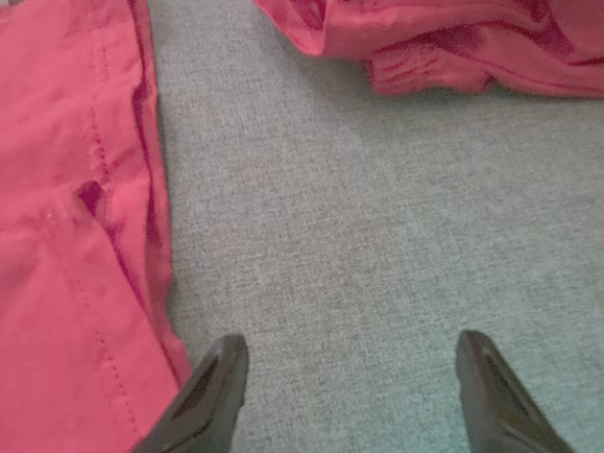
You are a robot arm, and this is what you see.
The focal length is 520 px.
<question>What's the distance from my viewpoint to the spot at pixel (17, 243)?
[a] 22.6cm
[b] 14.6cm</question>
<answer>b</answer>
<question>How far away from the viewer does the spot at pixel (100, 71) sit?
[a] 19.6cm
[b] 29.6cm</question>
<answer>a</answer>
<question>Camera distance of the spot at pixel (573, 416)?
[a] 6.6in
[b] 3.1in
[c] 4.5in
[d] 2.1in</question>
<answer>c</answer>
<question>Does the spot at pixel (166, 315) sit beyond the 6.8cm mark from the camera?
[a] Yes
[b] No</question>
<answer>a</answer>
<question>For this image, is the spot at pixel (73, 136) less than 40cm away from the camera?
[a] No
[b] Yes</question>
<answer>b</answer>
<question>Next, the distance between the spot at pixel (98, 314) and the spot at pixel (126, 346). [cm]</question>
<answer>1.2cm.</answer>
